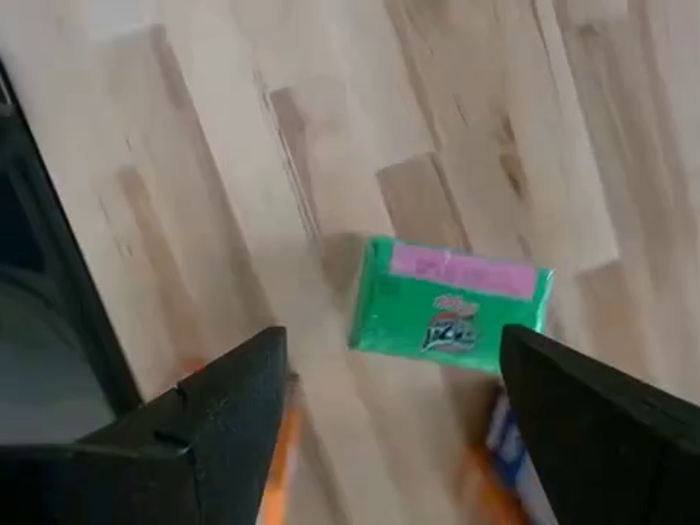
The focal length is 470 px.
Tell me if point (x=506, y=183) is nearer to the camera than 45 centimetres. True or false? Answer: True.
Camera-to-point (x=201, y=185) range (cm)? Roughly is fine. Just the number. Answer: 28
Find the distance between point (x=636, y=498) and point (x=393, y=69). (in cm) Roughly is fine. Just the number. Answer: 26
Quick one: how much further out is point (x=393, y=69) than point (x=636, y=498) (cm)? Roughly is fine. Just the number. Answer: 22
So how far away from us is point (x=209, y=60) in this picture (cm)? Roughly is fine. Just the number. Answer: 28
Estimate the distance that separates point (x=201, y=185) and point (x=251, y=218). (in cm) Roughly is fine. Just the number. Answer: 3
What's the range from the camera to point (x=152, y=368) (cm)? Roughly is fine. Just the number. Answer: 30
